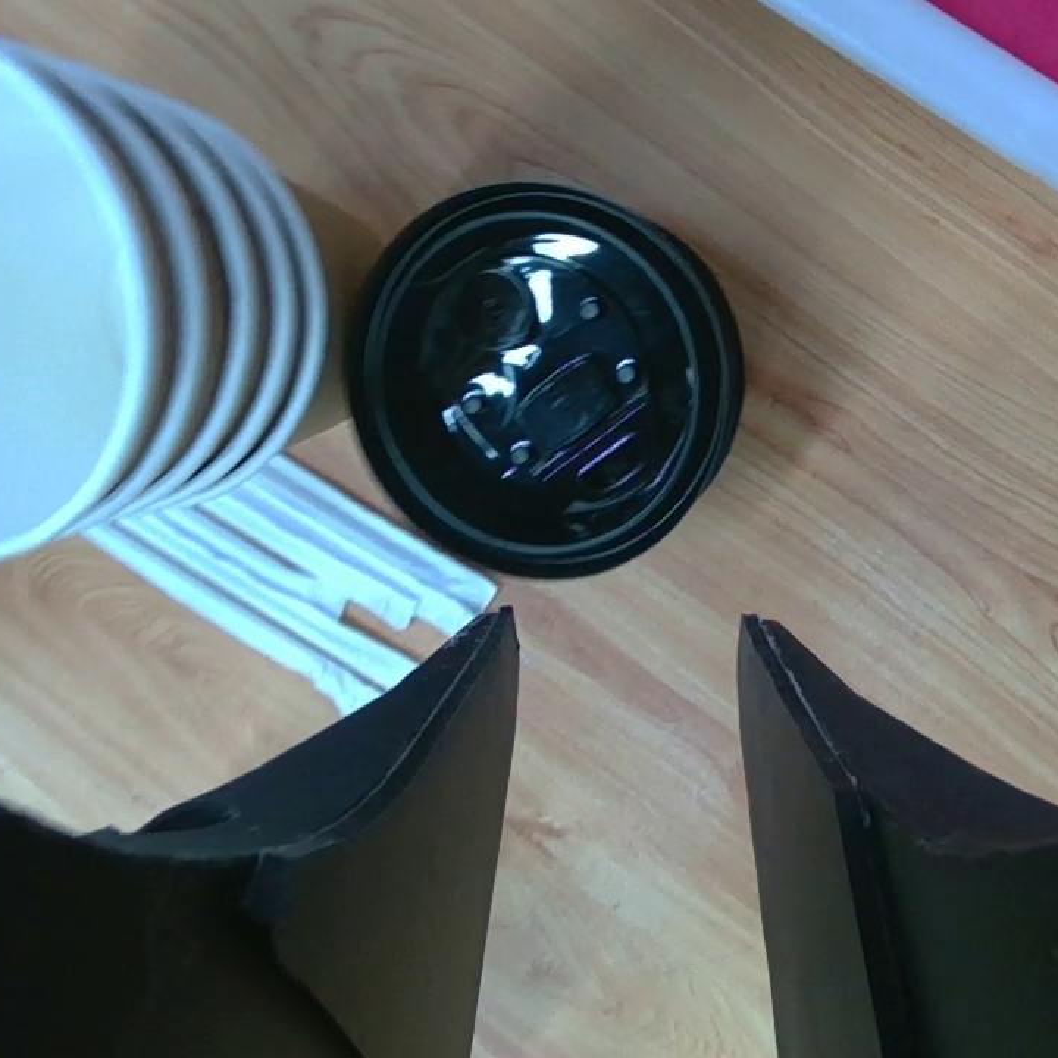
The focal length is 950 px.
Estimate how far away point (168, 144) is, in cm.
16.4
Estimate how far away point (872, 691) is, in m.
0.290
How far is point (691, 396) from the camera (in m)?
0.215
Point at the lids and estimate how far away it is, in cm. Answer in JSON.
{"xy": [544, 375], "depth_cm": 23.2}
